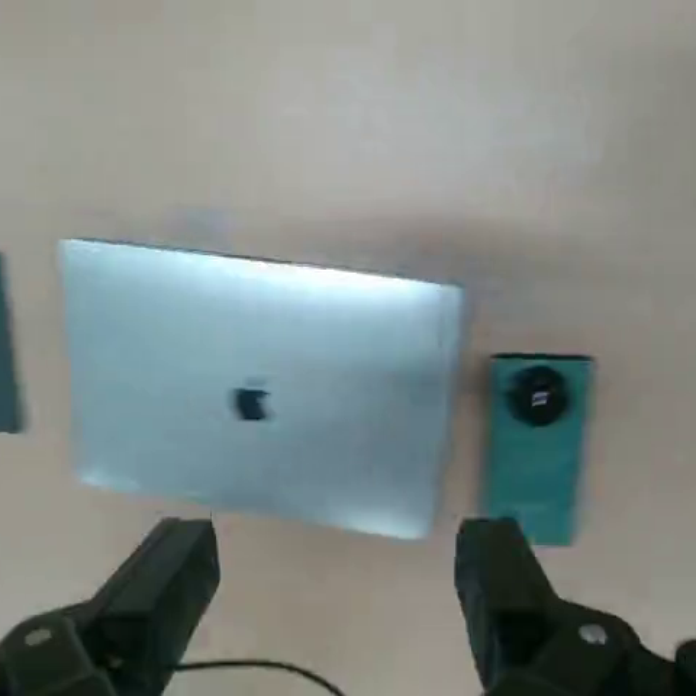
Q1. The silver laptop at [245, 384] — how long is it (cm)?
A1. I'd guess 30.3 centimetres.

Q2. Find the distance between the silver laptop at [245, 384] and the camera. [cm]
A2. About 43.1 centimetres from the camera.

